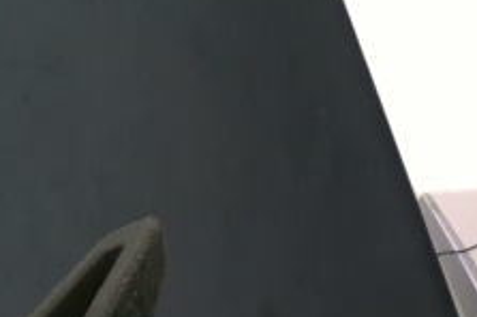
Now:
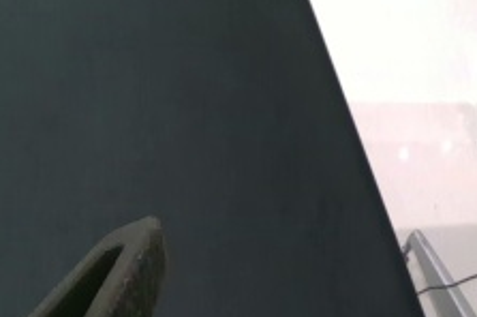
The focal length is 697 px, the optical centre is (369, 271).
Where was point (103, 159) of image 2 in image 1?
[106, 111]
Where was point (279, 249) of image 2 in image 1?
[291, 209]
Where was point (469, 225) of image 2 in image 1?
out of view
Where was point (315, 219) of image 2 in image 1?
[330, 178]
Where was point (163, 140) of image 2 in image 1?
[169, 91]
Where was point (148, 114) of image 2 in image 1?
[153, 64]
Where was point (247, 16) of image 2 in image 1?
out of view
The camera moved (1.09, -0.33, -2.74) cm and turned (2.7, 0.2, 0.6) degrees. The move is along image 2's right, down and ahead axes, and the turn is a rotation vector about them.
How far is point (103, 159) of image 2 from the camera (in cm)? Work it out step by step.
Match in image 1: (106, 111)
Lens distortion: small
Without the rotation = (106, 111) rotated by (-2.7, -0.2, -0.6) degrees = (104, 148)
Shift in y = 148 - 159 = -11 px
Pixels from centre = 148 - 271 = -123 px
Depth = (focal length * move down - pixels from centre * move ahead) / shift = (697 * (-0.33) - (-123) * (-2.74)) / (-11) = (-230.01 - 337.02) / (-11) = -567.03 / (-11) = 51.5 cm
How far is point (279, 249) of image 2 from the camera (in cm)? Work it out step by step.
Match in image 1: (291, 209)
Lens distortion: small
Without the rotation = (291, 209) rotated by (-2.7, -0.2, -0.6) degrees = (288, 243)
Shift in x = 288 - 279 = 9 px, too small to triangulate
Depth by eye: about 52.8 cm
